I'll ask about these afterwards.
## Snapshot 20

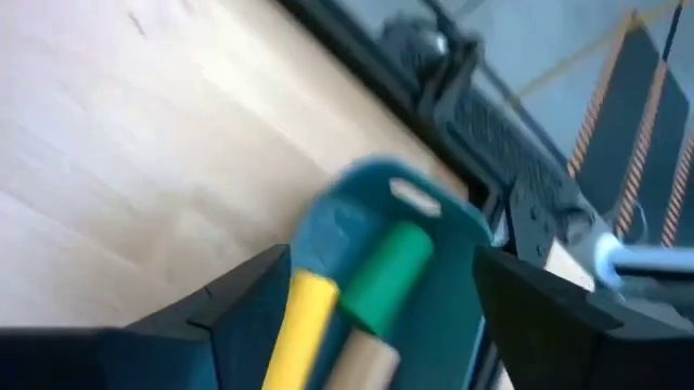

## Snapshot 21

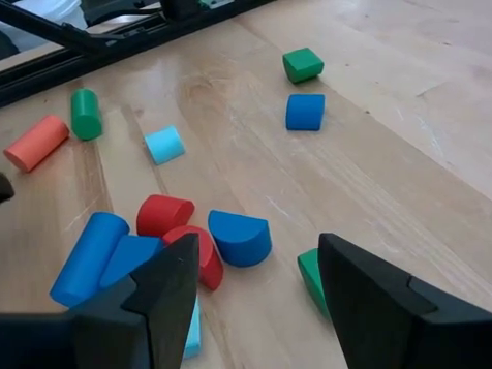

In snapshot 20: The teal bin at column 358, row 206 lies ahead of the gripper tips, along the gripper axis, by 3.9 inches.
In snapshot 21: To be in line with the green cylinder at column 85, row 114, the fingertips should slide 6.1 inches left.
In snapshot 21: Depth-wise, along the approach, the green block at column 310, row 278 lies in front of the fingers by 2.4 inches.
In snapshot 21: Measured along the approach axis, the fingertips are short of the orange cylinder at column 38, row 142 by 9.3 inches.
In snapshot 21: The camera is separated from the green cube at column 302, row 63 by 13.2 inches.
